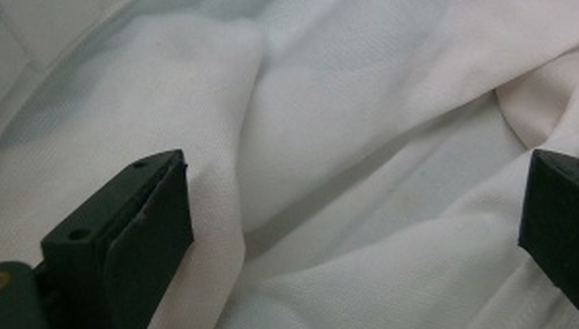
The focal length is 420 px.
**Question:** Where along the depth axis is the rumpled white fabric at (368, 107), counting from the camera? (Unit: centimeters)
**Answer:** 15.6 centimeters

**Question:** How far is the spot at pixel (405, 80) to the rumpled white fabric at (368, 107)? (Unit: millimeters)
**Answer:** 20 millimeters

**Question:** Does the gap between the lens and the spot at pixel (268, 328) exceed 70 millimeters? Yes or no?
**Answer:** yes

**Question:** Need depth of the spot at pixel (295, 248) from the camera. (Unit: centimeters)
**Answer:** 16.4 centimeters

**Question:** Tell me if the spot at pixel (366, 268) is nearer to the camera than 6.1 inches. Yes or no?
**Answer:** yes

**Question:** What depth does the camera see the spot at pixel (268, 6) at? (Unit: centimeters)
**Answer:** 17.5 centimeters

